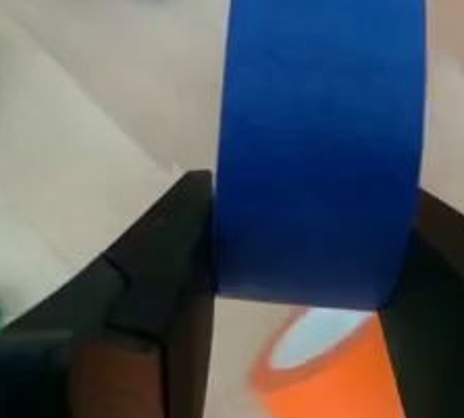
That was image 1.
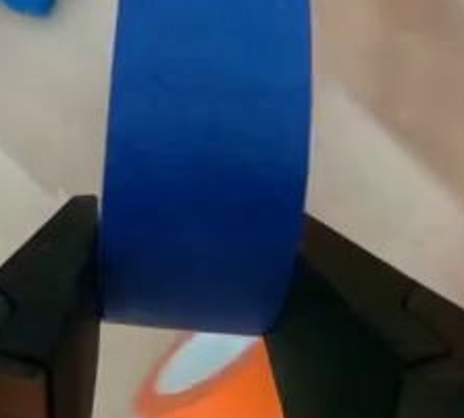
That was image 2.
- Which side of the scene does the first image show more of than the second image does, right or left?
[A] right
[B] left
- [B] left
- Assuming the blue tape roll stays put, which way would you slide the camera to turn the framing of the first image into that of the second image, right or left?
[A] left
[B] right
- [B] right
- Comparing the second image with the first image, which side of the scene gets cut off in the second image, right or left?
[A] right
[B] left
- [B] left
